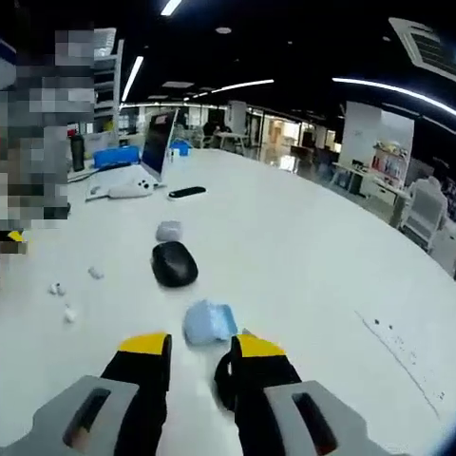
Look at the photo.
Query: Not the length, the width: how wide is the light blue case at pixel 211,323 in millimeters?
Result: Approximately 57 mm.
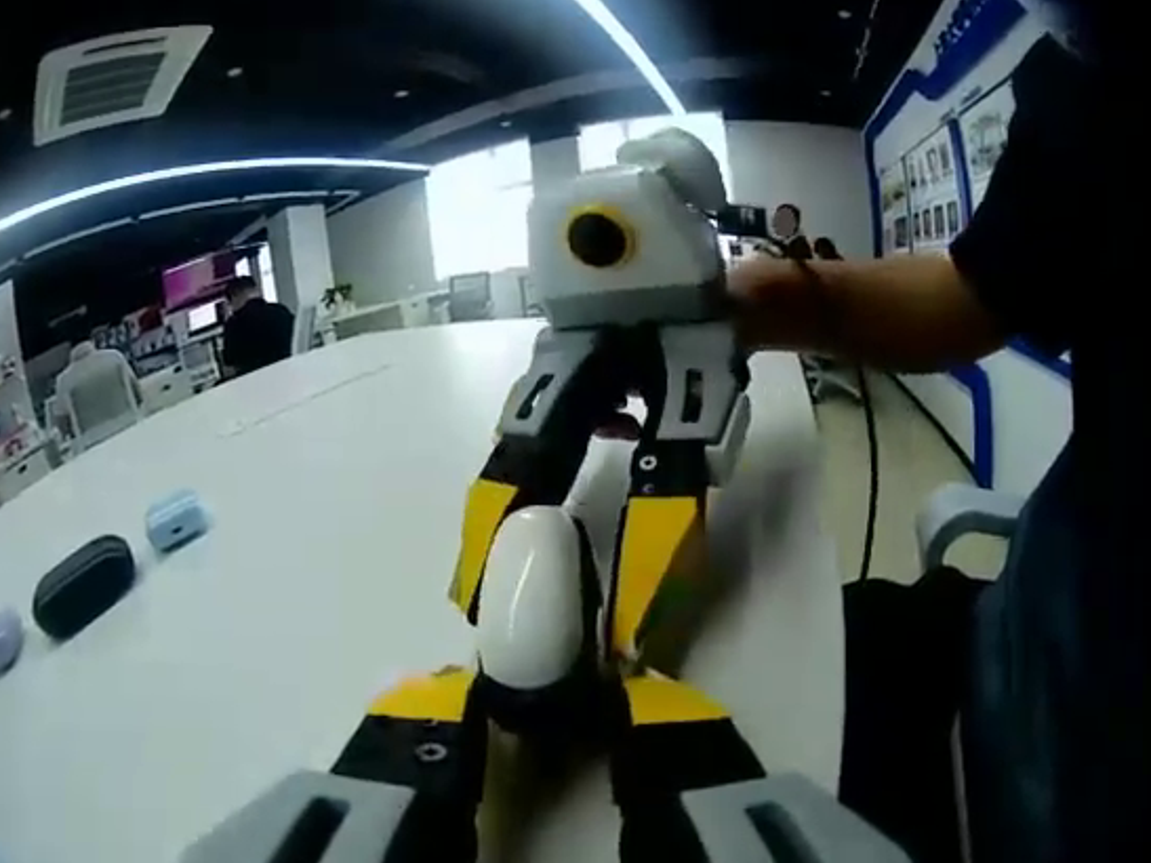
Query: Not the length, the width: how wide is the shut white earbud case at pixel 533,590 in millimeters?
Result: Approximately 24 mm.
